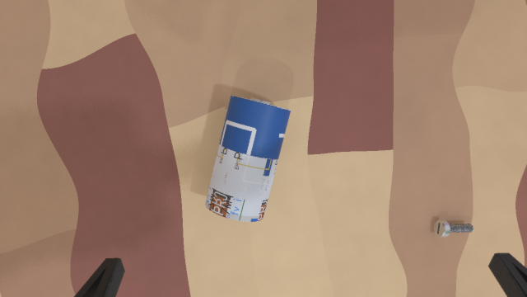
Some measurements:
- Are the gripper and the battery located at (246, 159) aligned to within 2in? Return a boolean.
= True
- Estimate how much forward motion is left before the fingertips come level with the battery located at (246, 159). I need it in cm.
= 7.8
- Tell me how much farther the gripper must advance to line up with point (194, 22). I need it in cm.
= 13.2
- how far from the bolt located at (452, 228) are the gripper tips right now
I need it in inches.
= 7.1
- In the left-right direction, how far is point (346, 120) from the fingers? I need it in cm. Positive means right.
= +3.9
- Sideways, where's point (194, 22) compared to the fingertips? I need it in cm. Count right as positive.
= -4.9
